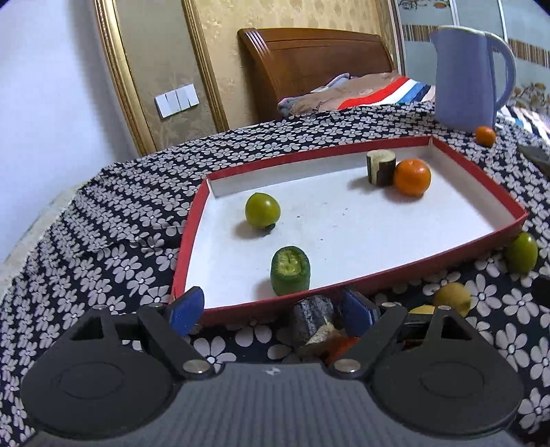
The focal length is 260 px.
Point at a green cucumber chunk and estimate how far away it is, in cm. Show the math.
Pixel: (290, 271)
Endpoints: (270, 274), (309, 265)
Span in the image = sqrt((309 - 270)^2 + (274 - 265)^2) = 40 px
Physical span: about 2.9 cm
Distance from the camera = focal length * physical span / span in the image = 260 * 2.9 / 40 = 18.9 cm
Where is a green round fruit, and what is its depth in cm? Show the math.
Pixel: (262, 210)
Endpoints: (246, 202), (277, 221)
Span in the image = sqrt((277 - 246)^2 + (221 - 202)^2) = 36 px
Physical span: about 3.5 cm
Distance from the camera = focal length * physical span / span in the image = 260 * 3.5 / 36 = 25.3 cm
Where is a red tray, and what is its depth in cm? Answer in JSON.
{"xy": [481, 179], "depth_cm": 21.7}
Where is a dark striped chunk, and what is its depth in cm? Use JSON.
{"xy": [381, 167], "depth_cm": 26.1}
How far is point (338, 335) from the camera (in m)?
0.127
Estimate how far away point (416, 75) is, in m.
2.535
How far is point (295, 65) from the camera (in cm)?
116.1
